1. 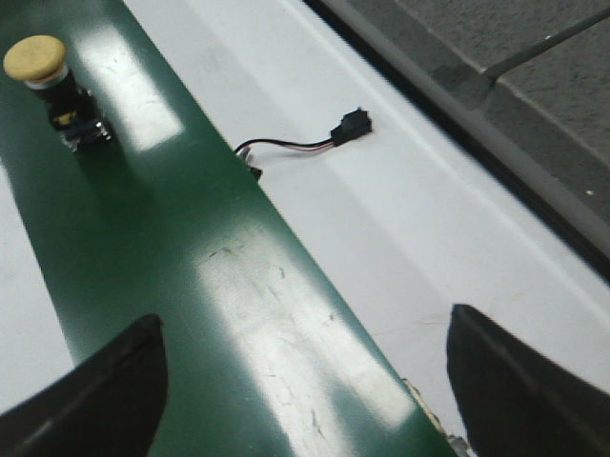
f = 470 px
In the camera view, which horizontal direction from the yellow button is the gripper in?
right
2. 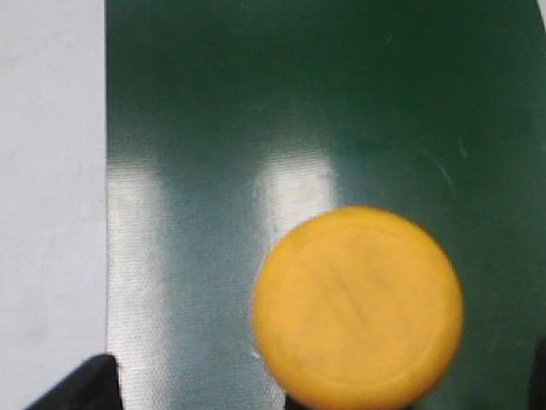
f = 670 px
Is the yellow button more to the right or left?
right
